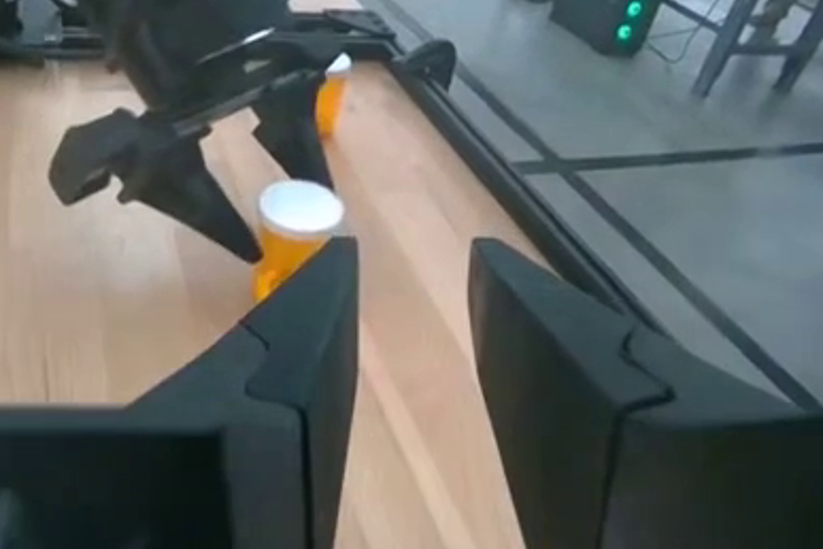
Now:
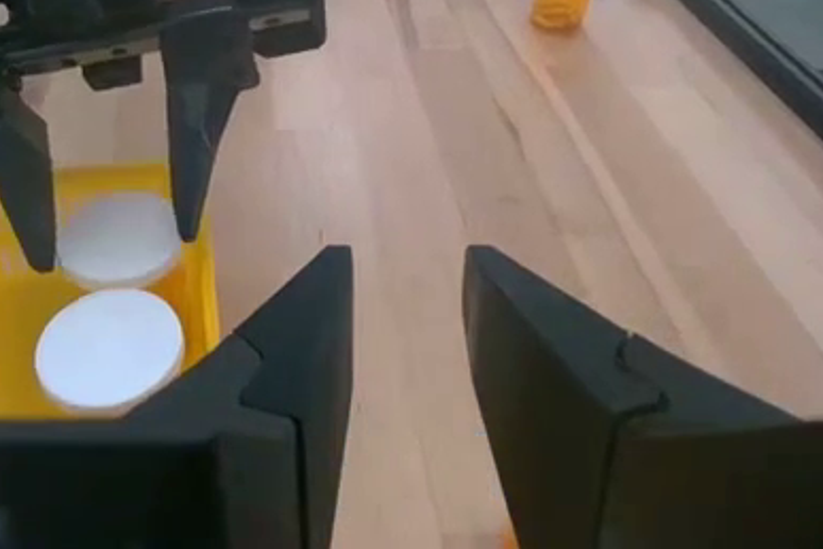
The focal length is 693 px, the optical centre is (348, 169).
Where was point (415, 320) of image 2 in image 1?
hidden
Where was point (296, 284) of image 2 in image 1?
on the gripper
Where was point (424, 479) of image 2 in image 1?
out of view
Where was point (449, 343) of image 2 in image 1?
hidden
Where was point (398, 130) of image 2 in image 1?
[140, 244]
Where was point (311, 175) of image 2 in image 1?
[39, 296]
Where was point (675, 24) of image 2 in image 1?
[415, 133]
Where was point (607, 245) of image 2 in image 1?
hidden
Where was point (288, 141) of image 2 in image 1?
[18, 259]
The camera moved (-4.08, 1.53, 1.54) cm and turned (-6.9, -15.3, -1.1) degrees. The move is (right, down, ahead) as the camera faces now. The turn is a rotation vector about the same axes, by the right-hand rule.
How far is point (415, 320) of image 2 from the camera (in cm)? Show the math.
In image 1: hidden, so can't triangulate
Depth ≈ 30.8 cm
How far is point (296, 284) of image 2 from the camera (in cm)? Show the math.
In image 1: it moves with the camera, so can't triangulate
Depth ≈ 8.9 cm
